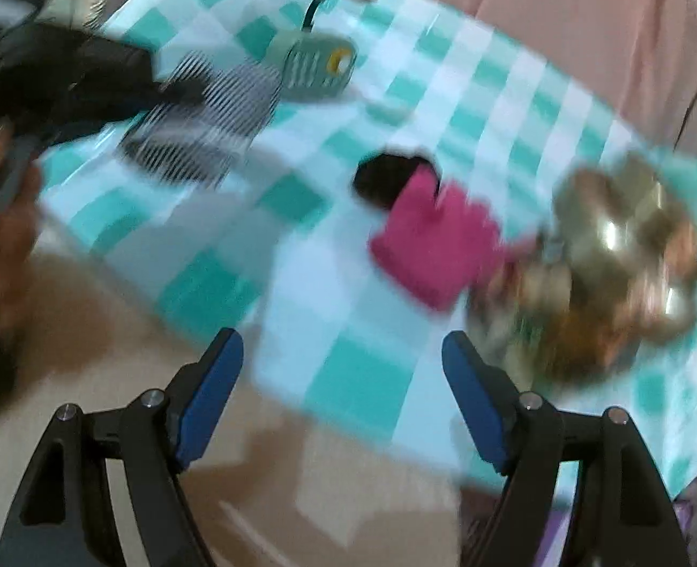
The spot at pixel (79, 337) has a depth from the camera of 0.153 m.
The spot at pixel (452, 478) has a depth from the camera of 0.176 m.
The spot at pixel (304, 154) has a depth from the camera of 0.310 m.
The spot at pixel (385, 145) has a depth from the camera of 0.360 m.
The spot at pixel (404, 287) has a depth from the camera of 0.241 m.
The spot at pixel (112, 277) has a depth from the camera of 0.183 m.
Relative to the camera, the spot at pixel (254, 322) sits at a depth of 0.201 m.
